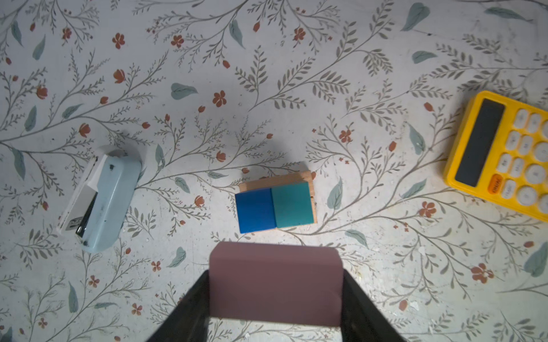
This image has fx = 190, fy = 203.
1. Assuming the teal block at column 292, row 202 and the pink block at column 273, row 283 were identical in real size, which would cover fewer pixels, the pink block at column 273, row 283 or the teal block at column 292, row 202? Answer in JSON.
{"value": "the teal block"}
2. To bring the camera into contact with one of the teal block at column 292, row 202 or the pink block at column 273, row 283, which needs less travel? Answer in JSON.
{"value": "the pink block"}
